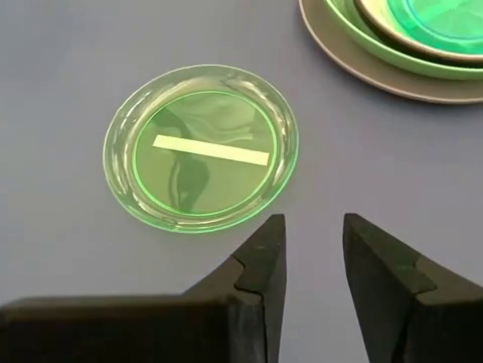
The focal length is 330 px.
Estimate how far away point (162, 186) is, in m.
0.261
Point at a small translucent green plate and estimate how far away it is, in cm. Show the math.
Pixel: (199, 147)
Edges: (103, 168), (296, 130)
Span in pixels = √((296 − 103)² + (168 − 130)²) = 197 px
True span ≈ 16.1 cm
Depth = focal length × true span ÷ span in pixels = 330 × 16.1 ÷ 197 = 27.0 cm
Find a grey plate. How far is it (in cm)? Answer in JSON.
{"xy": [419, 87], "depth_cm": 28.6}
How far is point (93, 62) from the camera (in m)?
0.319
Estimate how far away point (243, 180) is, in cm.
26.3
